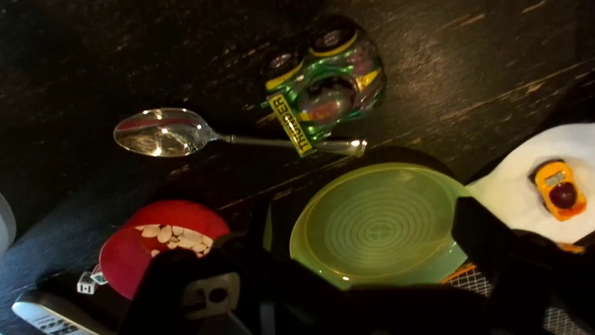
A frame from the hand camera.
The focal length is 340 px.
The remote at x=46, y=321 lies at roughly 0.374 m from the camera.
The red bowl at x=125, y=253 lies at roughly 0.314 m from the camera.
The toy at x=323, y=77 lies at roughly 0.214 m from the camera.
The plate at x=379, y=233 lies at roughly 0.341 m from the camera.
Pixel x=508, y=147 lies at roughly 0.301 m from the camera.
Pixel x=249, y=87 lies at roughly 0.257 m from the camera.
